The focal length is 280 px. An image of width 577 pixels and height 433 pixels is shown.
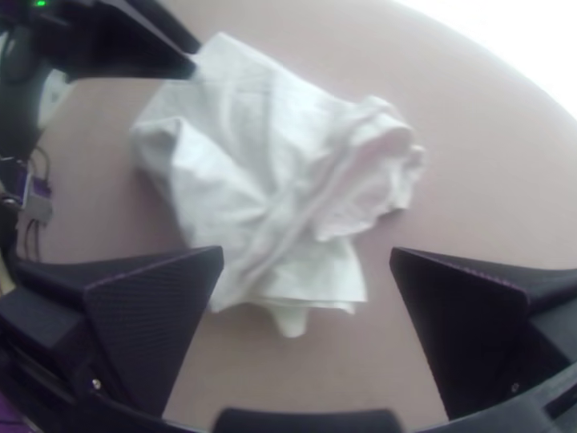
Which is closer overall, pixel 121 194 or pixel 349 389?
pixel 349 389

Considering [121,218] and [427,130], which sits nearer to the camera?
[427,130]

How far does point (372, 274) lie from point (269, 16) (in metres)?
0.39

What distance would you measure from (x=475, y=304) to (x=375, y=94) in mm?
268

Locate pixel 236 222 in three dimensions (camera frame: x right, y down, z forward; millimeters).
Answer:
(-36, 5, 191)

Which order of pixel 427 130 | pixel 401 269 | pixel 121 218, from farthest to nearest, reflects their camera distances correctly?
pixel 121 218 > pixel 427 130 > pixel 401 269

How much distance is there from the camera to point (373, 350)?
8.57 inches

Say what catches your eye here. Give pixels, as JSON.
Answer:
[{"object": "t-shirt", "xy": [244, 176]}]

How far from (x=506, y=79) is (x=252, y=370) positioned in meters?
0.43

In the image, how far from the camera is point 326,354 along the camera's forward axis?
227 mm

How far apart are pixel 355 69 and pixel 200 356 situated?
1.198 ft

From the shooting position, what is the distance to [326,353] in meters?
0.23

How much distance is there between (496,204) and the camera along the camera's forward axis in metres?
0.21

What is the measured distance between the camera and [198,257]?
3.77 inches

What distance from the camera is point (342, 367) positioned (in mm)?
221

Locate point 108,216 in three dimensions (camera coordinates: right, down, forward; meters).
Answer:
(-0.259, 0.008, 0.336)

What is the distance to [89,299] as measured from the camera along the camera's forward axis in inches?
1.77

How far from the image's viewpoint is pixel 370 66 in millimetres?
277
